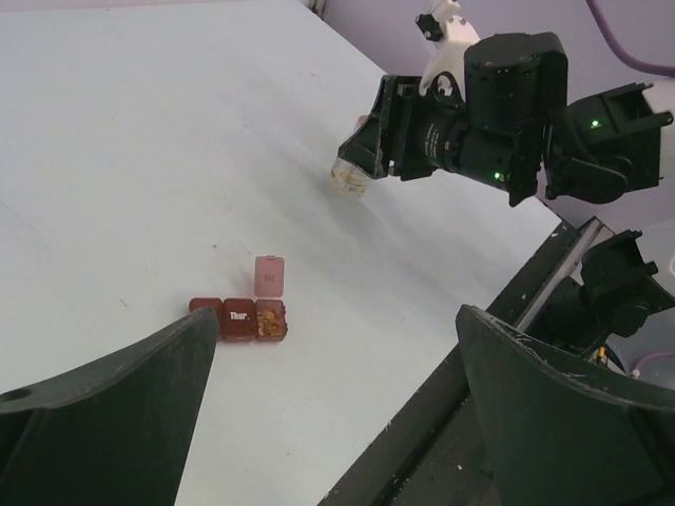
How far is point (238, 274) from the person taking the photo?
0.422 m

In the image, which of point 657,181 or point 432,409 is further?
point 432,409

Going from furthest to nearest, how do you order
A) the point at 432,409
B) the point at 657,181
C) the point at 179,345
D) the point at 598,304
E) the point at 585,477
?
1. the point at 598,304
2. the point at 432,409
3. the point at 657,181
4. the point at 179,345
5. the point at 585,477

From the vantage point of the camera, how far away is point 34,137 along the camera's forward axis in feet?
1.423

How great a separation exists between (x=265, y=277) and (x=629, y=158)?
0.317m

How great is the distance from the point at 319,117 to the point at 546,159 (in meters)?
0.387

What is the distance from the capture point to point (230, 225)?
1.491ft

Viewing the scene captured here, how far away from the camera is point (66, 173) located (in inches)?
16.62

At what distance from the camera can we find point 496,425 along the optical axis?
11.0 centimetres

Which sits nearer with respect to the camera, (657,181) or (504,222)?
(657,181)

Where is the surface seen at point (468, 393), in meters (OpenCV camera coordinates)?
(0.134, 0.144, 0.430)

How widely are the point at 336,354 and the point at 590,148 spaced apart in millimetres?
280

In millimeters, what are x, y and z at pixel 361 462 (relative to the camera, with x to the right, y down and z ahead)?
(17, 177, 353)

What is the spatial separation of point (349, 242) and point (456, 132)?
0.620 feet

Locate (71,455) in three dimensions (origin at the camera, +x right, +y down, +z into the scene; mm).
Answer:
(-46, 34, 69)

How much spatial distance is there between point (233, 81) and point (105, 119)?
19.9cm

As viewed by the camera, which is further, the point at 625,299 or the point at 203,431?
the point at 625,299

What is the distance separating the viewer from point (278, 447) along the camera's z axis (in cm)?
33.8

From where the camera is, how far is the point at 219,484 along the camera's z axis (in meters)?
0.309

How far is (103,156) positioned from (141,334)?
0.222 metres

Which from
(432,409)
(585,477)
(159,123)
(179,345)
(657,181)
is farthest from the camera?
(159,123)

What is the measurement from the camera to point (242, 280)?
0.419 meters

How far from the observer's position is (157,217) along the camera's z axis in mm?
428
